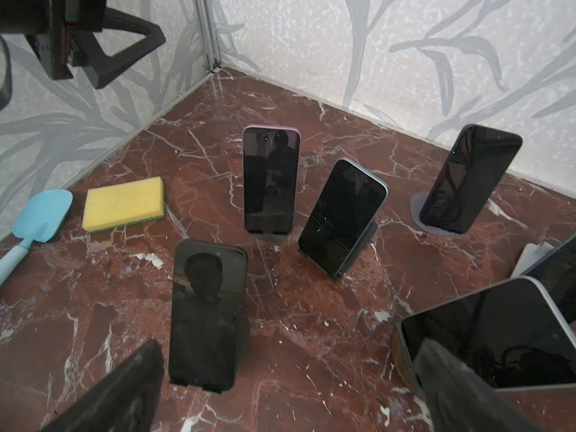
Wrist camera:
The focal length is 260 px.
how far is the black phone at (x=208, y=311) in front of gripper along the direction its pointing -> 12.1cm
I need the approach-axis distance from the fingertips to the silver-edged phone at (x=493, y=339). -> 8.5cm
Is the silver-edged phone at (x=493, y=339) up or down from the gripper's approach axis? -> down
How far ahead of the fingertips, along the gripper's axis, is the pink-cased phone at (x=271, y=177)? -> 25.4cm
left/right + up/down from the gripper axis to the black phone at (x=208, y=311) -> 7.5cm to the left, then 11.3cm down
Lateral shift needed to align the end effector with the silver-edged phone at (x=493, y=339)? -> 17.9cm to the right
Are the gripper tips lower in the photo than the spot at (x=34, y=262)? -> yes
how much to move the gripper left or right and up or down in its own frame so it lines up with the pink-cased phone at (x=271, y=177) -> 1.7cm to the left, then 3.3cm down
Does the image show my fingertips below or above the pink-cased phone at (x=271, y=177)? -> below
